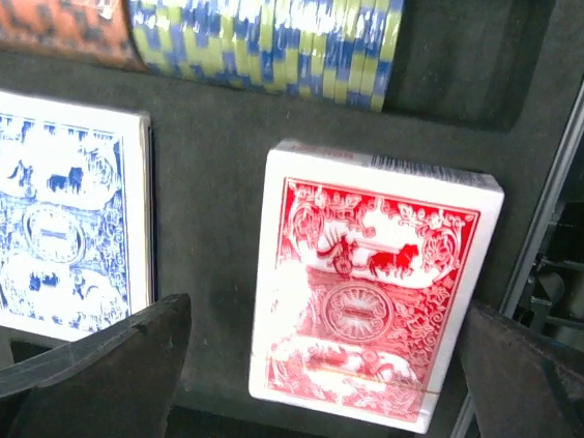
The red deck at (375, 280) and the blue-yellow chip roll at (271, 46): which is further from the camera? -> The farther one is the red deck.
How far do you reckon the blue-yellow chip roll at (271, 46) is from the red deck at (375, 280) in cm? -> Around 7.0 centimetres, point to point.
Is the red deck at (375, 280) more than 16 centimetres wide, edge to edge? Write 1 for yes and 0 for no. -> 0
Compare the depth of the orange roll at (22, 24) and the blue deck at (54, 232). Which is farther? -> Farther: the blue deck
